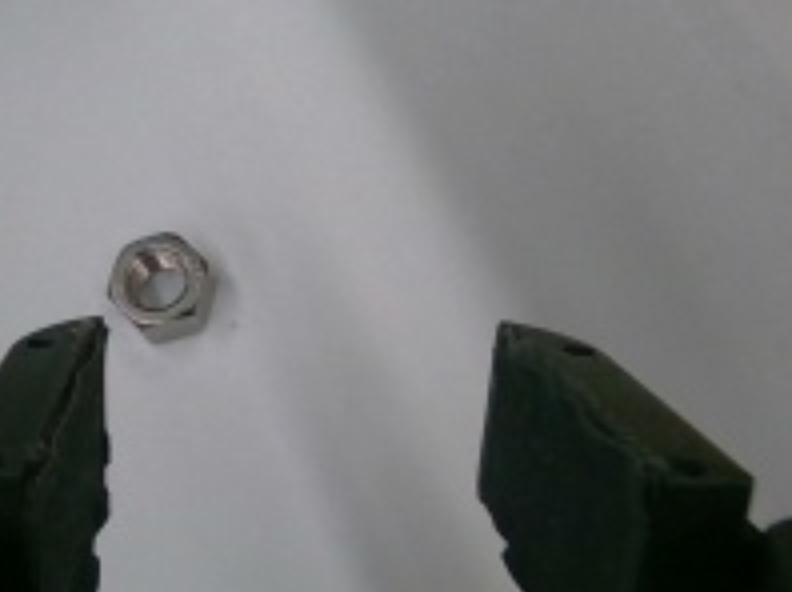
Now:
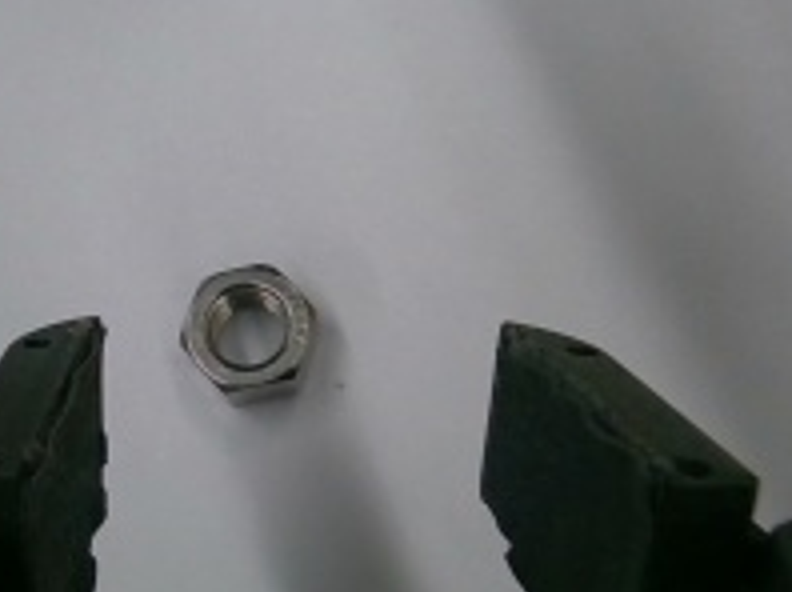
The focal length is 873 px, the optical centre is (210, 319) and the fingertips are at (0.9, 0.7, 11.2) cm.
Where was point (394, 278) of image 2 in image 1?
[273, 239]
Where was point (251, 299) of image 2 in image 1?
[158, 258]
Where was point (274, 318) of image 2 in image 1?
[176, 271]
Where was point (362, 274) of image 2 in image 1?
[246, 235]
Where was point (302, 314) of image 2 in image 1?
[196, 266]
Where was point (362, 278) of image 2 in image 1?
[248, 241]
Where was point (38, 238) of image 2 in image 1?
[3, 230]
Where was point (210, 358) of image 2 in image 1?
[130, 304]
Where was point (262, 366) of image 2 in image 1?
[169, 307]
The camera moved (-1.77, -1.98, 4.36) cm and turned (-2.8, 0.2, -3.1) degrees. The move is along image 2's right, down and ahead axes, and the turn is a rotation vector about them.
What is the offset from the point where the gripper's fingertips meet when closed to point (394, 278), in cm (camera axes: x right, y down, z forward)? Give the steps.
In image 1: (273, 239)
Lens distortion: small
Corrected for the turn = (273, 239) rotated by (2.8, -0.2, 3.1) degrees = (276, 199)
Shift in x = 276 - 394 = -118 px
Pixels from centre = 276 - 210 = 66 px
Depth = (focal length * move right - pixels from centre * move ahead) / shift = (873 * (-1.77) - 66 * 4.36) / (-118) = (-1545.21 - 287.76) / (-118) = -1832.97 / (-118) = 15.5 cm
Right of the camera = (x - centre x) * depth / focal length = (394 - 210) * 15.5 / 873 = 3.3 cm
Down from the camera = (y - centre y) * depth / focal length = (278 - 319) * 15.5 / 873 = -0.7 cm
From the fingertips = (right, down, depth) - fingertips = (3.3, -0.7, 15.5) - (0.9, 0.7, 11.2) = (2.4, -1.4, 4.3) cm
Between the fingers? no
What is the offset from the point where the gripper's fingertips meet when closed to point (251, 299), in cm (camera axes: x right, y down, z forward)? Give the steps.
In image 1: (158, 258)
Lens distortion: small
Corrected for the turn = (158, 258) rotated by (2.8, -0.2, 3.1) degrees = (159, 212)
Shift in x = 159 - 251 = -92 px
Pixels from centre = 159 - 210 = -51 px
Depth = (focal length * move right - pixels from centre * move ahead) / shift = (873 * (-1.77) - (-51) * 4.36) / (-92) = (-1545.21 - (-222.36)) / (-92) = -1322.85 / (-92) = 14.4 cm
Right of the camera = (x - centre x) * depth / focal length = (251 - 210) * 14.4 / 873 = 0.7 cm
Down from the camera = (y - centre y) * depth / focal length = (299 - 319) * 14.4 / 873 = -0.3 cm
From the fingertips = (right, down, depth) - fingertips = (0.7, -0.3, 14.4) - (0.9, 0.7, 11.2) = (-0.2, -1.0, 3.2) cm
Between the fingers? no
